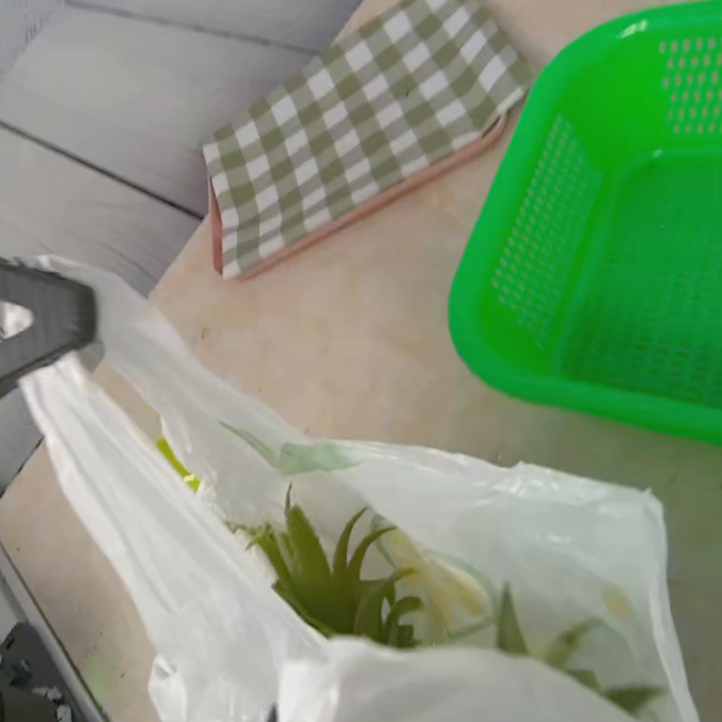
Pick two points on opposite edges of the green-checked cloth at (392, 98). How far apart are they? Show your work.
Real span ≈ 31.2 cm
Endpoints: (217, 208), (502, 30)
Span in the image = sqrt((502 - 217)^2 + (208 - 30)^2) = 336 px
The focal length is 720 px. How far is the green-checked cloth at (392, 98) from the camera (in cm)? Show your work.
Distance from the camera = focal length * real span / span in the image = 720 * 31.2 / 336 = 66.9 cm
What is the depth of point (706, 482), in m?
0.392
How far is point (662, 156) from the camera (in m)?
0.498
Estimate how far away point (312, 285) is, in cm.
62.3
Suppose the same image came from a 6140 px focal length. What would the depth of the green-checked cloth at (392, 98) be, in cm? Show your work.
Distance from the camera = focal length * real span / span in the image = 6140 * 31.2 / 336 = 570.1 cm
